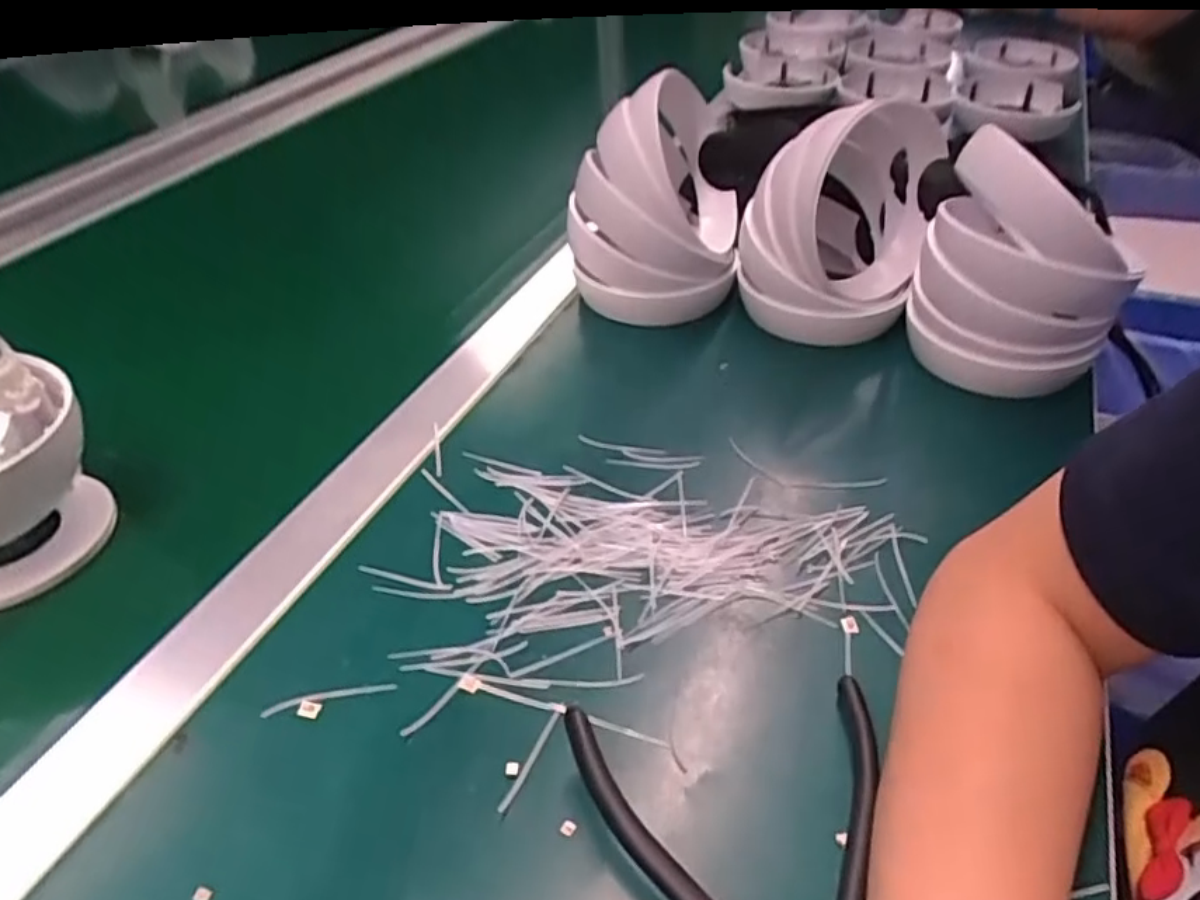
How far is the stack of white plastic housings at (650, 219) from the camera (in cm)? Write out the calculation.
Endpoints: (663, 68), (661, 327)
True size: about 16.7 cm
Size in pixels = sqrt((663 - 661)^2 + (327 - 68)^2) = 259 px
Focal length: about 790 px
Depth = focal length * true size / size in pixels = 790 * 16.7 / 259 = 50.9 cm
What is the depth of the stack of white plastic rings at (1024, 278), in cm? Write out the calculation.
Endpoints: (1050, 170), (933, 376)
True size: about 14.3 cm
Size in pixels = sqrt((1050 - 933)^2 + (376 - 170)^2) = 237 px
Depth = focal length * true size / size in pixels = 790 * 14.3 / 237 = 47.7 cm
